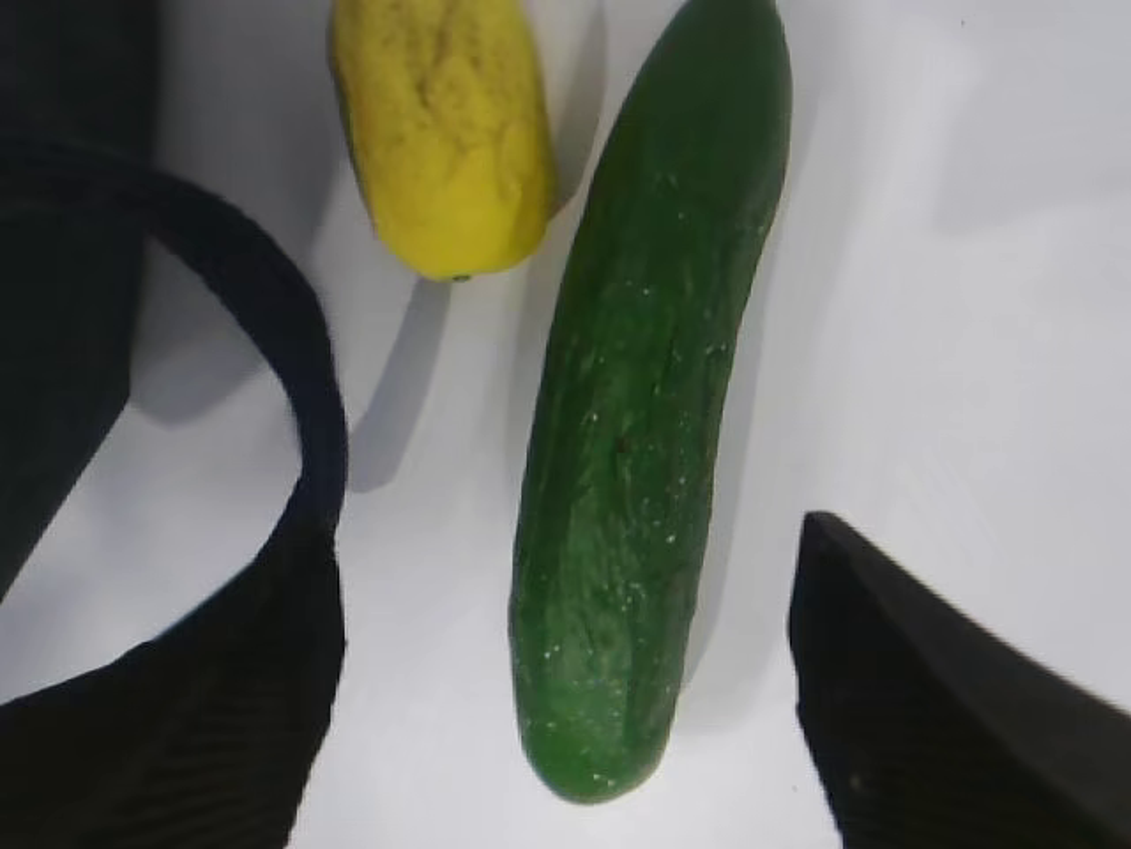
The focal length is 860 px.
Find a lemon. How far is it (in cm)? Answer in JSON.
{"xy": [444, 133], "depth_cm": 18.1}
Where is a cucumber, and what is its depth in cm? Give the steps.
Position in the image: (645, 409)
Endpoints: (542, 374), (721, 411)
Apparent span = √((721 − 542)² + (411 − 374)²) = 183 px
True span ≈ 3.9 cm
Distance from the camera = focal length × true span / apparent span = 860 × 3.9 / 183 = 18.3 cm
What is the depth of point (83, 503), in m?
0.28
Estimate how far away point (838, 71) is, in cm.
19.7
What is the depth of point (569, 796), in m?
0.21
